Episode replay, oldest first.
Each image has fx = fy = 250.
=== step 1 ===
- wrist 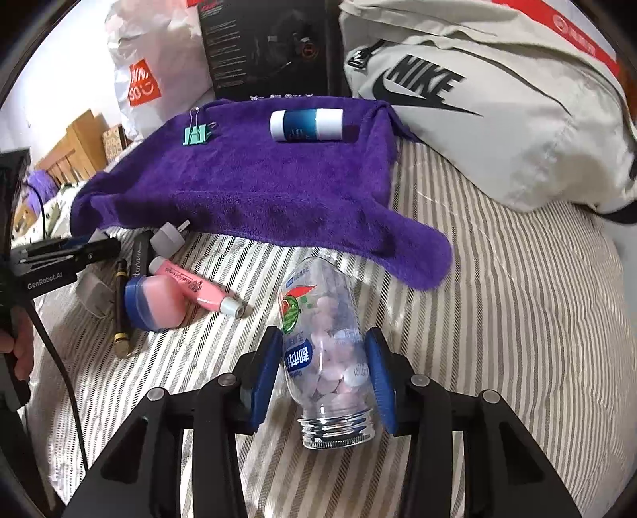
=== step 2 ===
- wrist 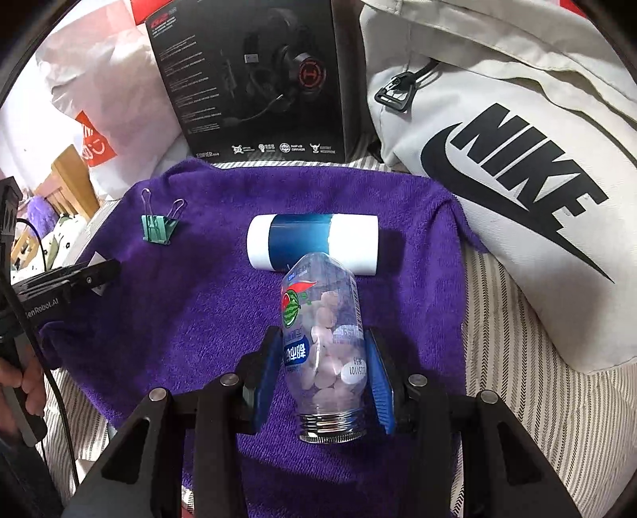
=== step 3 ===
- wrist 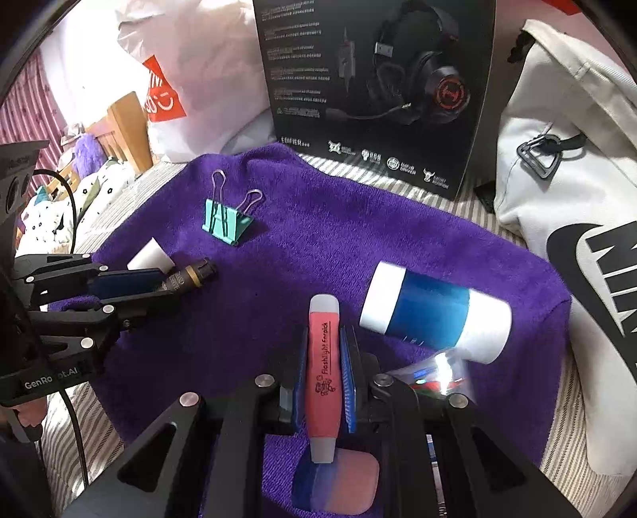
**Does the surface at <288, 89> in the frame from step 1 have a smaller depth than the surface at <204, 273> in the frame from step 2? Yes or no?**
No.

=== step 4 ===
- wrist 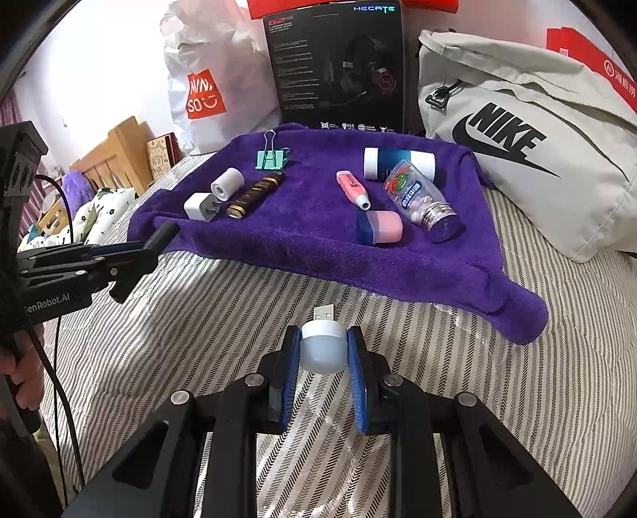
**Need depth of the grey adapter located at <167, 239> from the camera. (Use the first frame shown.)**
15.4 centimetres.

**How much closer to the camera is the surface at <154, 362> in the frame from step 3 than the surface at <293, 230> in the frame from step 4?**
9.0 centimetres.

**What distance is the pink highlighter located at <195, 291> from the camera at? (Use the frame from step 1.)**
13.5 centimetres.

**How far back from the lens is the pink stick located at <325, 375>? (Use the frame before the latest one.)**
10.0 centimetres.

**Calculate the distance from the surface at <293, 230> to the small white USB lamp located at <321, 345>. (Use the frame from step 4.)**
13.0 centimetres.

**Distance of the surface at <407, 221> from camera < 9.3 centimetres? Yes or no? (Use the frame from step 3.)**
No.

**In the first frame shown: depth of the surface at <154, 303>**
11.8 centimetres.

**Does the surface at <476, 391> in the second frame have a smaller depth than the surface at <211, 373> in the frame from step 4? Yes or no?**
Yes.

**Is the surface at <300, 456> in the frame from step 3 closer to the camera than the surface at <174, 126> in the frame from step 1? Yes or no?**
Yes.

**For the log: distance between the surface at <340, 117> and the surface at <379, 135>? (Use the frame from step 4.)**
10.7 centimetres.

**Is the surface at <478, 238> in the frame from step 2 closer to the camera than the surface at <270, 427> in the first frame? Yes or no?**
No.

